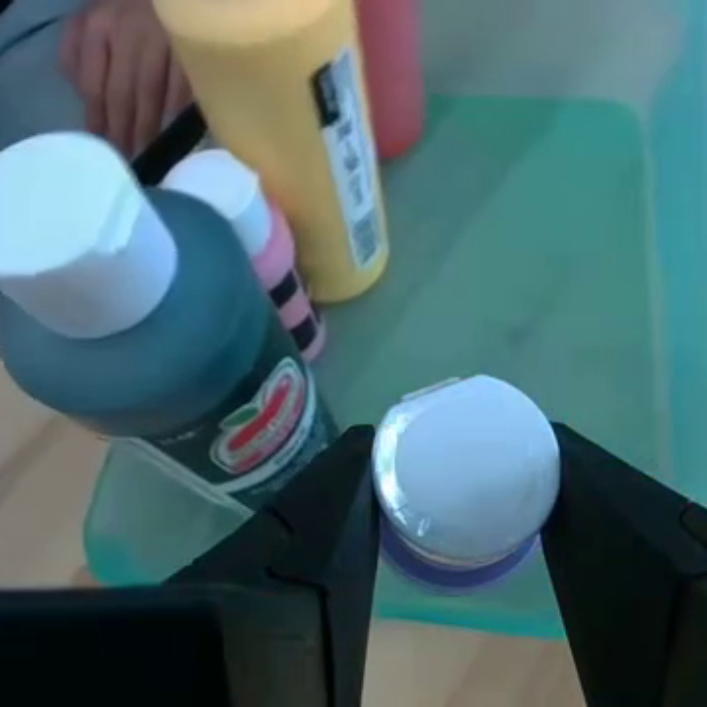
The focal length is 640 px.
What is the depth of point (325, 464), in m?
0.09
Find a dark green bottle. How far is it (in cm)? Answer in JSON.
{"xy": [158, 336], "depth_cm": 11.2}
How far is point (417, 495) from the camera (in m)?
0.09
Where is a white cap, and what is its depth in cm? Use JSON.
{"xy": [468, 472], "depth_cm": 9.0}
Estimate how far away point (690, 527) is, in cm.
6.9
